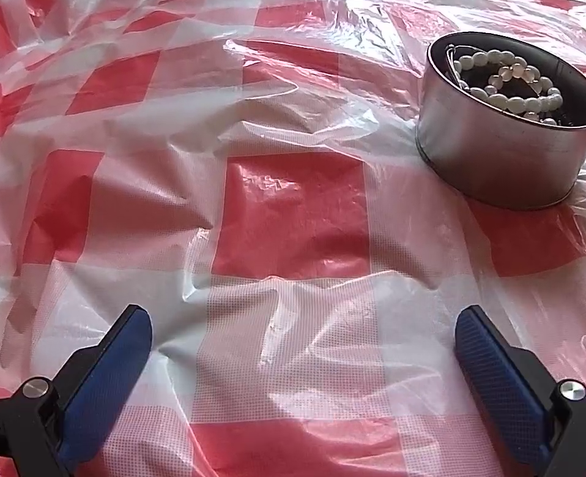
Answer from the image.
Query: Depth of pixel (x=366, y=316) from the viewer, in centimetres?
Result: 12.1 centimetres.
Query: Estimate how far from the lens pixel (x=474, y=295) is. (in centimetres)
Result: 12.7 centimetres.
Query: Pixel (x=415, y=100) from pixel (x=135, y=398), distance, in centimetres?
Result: 19.9 centimetres.
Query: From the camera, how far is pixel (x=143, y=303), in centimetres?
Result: 11.9 centimetres.
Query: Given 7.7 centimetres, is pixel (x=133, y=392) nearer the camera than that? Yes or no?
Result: No.
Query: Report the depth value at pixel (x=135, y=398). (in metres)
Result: 0.096 metres.
